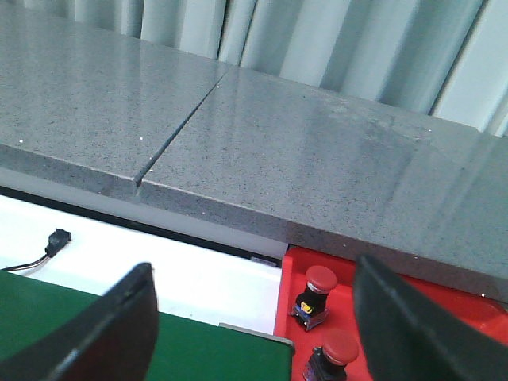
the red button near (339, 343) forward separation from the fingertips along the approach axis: 21 cm
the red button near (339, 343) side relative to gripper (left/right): right
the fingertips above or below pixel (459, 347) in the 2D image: above
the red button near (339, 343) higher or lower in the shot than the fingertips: lower
